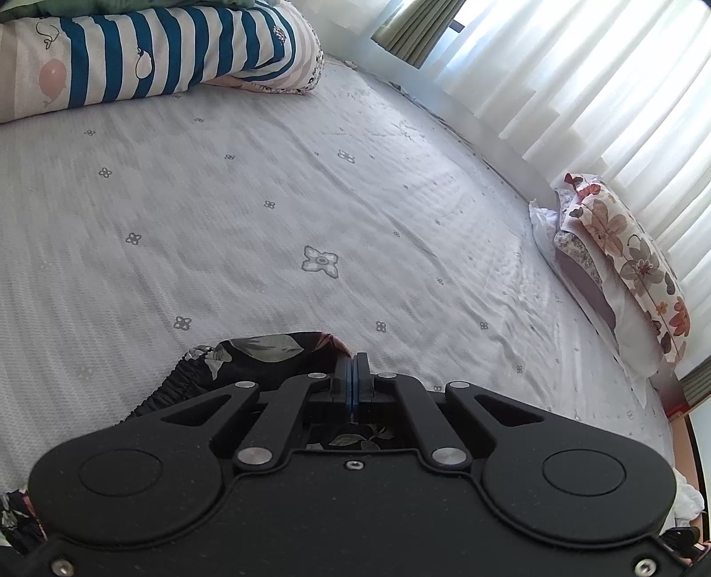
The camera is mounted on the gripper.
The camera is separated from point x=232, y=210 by 11.6in.
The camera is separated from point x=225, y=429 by 2.7in.
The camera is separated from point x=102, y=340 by 6.3in.
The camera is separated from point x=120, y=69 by 10.0in.
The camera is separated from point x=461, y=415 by 3.2in.
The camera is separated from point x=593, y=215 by 30.0in.
